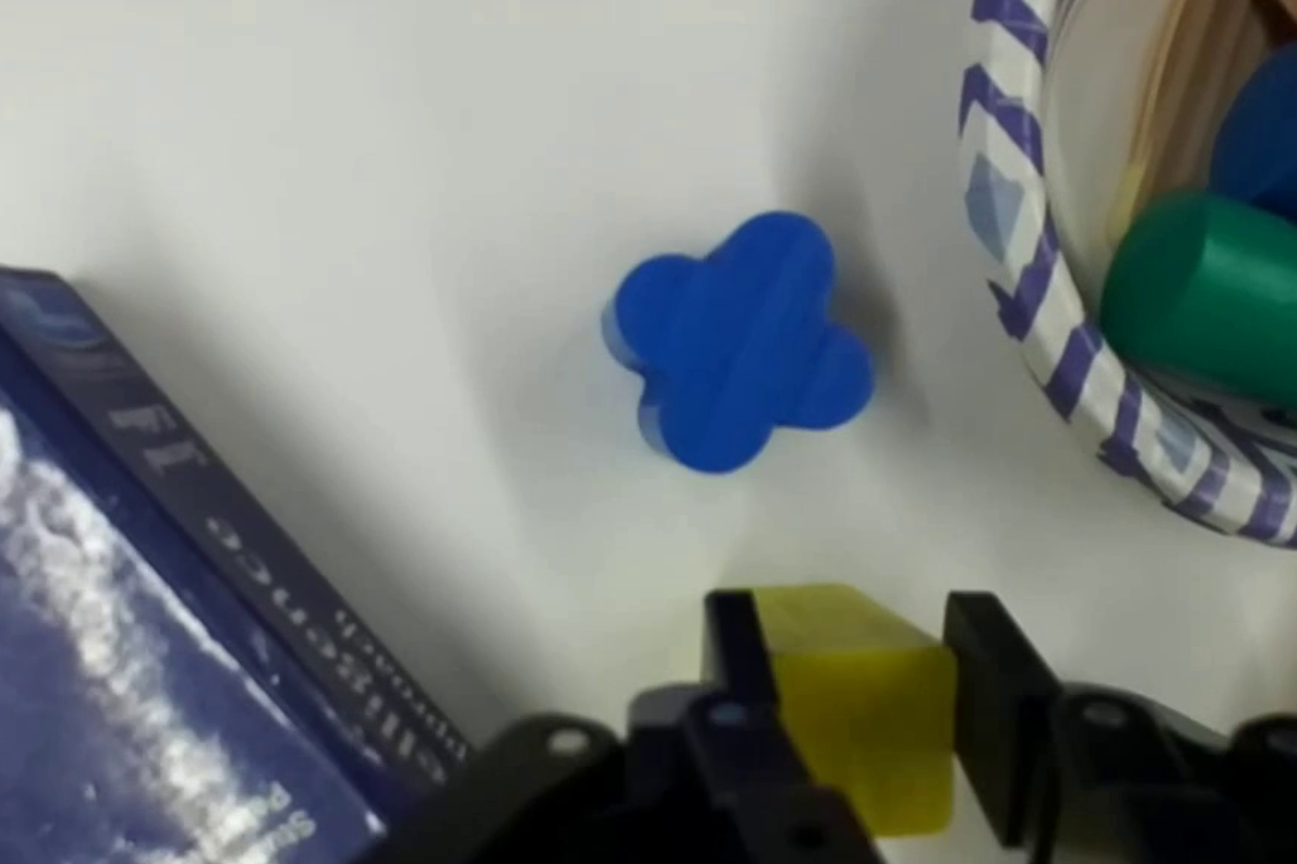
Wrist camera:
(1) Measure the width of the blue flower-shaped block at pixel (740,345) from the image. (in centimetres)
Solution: 3.4 cm
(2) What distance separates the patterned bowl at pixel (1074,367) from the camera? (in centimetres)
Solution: 18.7 cm
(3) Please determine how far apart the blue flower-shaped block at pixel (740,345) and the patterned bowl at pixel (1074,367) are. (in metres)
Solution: 0.058 m
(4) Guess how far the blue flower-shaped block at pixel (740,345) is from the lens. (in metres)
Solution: 0.179 m
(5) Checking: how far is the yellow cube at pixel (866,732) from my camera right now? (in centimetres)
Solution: 16.2 cm
